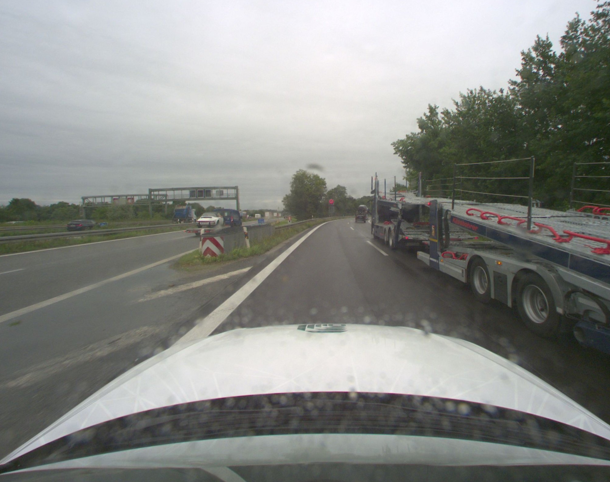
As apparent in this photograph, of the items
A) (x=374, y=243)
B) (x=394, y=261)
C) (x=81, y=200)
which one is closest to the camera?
(x=394, y=261)

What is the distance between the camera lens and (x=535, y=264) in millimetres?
3645

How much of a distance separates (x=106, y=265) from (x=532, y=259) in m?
11.5

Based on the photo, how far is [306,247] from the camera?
13.7 m

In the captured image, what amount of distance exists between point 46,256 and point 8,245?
3.02 m

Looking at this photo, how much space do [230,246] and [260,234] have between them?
456cm

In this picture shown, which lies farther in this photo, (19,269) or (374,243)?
(374,243)

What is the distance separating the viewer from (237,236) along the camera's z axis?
1173cm

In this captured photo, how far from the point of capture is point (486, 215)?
15.8 ft

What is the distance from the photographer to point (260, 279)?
716 centimetres

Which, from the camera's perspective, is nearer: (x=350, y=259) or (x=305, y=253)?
(x=350, y=259)

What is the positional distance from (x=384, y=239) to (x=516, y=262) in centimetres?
976

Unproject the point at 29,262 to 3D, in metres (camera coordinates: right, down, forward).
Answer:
(-9.96, 0.73, 11.36)

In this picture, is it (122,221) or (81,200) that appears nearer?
(122,221)

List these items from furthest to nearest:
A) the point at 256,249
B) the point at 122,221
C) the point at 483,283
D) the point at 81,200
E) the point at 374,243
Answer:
the point at 81,200
the point at 122,221
the point at 374,243
the point at 256,249
the point at 483,283

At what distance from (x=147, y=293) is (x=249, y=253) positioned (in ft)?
15.7

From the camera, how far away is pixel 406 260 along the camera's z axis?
995 centimetres

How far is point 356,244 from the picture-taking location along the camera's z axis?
1521 centimetres

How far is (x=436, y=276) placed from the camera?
7.25 meters

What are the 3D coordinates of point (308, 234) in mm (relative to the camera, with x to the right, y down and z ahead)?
(282, -487, 21836)

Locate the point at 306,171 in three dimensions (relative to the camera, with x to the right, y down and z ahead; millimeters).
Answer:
(314, -11614, 49182)

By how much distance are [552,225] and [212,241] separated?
898 centimetres

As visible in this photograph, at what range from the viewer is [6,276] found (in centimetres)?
872
